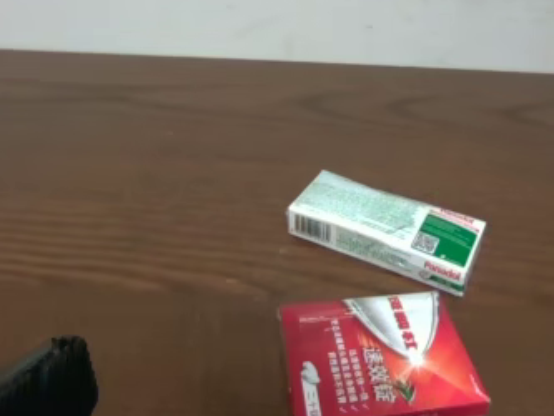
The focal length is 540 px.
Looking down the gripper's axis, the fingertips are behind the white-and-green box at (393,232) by 20.9 centimeters.
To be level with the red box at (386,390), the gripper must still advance 9.6 centimeters.
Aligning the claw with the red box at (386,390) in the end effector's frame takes 2.2 centimeters to the right and 11.7 centimeters down.
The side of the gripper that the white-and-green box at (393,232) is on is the right.
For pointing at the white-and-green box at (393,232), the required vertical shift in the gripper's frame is down.
